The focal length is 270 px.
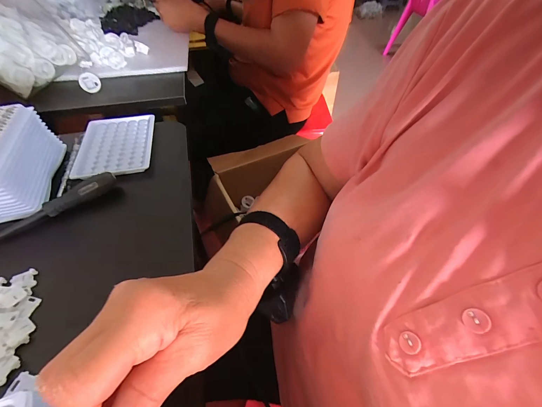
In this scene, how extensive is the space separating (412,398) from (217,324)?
12.4 cm

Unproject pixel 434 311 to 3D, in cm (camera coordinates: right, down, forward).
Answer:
(9.9, 6.6, 16.4)

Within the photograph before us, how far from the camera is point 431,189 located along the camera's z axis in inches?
6.99

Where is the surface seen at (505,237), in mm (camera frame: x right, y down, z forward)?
(129, 19, 149)

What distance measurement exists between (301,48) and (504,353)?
2.275 feet

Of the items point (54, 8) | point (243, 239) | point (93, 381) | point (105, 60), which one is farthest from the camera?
point (54, 8)

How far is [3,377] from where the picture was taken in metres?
0.21

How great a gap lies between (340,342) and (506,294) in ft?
0.39

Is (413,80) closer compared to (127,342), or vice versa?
(127,342)

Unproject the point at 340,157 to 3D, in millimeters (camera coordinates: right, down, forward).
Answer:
(72, -47, 279)

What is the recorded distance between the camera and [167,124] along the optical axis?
435 mm

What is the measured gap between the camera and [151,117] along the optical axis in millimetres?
426

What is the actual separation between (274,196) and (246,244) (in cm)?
8.0

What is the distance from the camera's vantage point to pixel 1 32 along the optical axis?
1.337 feet

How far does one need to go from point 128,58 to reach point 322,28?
448 millimetres

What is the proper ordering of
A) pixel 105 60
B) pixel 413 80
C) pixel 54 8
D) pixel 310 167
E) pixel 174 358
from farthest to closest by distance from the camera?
pixel 54 8 > pixel 105 60 > pixel 310 167 > pixel 413 80 > pixel 174 358

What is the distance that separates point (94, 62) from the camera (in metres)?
0.51

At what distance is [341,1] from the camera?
0.68 m

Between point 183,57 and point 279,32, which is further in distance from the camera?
point 183,57

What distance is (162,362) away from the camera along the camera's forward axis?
14.6 cm

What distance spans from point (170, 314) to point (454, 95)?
21.8cm

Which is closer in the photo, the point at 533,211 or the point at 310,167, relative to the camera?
the point at 533,211

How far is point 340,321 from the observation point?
21.8 centimetres
